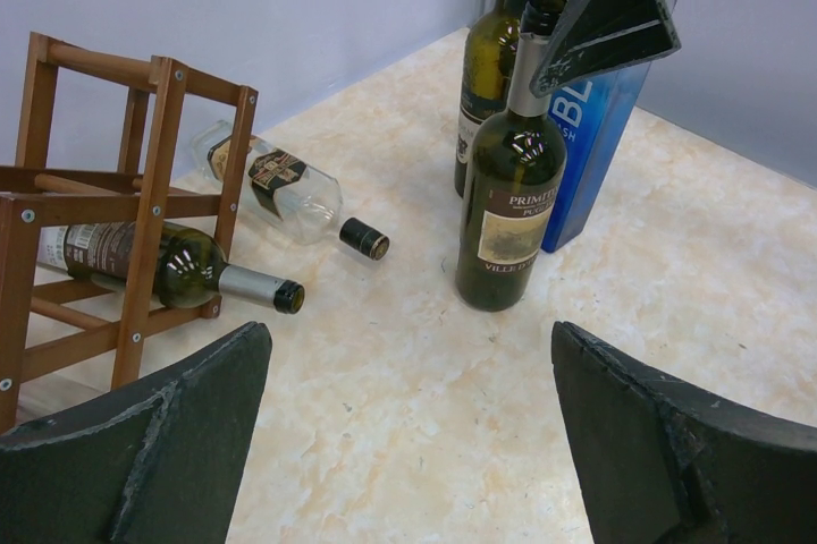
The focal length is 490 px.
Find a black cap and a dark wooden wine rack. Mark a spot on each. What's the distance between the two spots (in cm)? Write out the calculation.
Black cap: at (362, 237), depth ≈ 50.5 cm
Dark wooden wine rack: at (38, 198), depth ≈ 29.2 cm
Gap across the image ≈ 17.6 cm
Depth gap = 50.5 − 29.2 = 21.3 cm
Total distance = √(gap across the image² + depth gap²) = √(17.6² + 21.3²) = 27.6 cm
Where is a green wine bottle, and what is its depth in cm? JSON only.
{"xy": [491, 36], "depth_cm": 44.2}
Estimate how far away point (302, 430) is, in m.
0.432
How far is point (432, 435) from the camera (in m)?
0.428
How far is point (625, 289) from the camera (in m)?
0.520
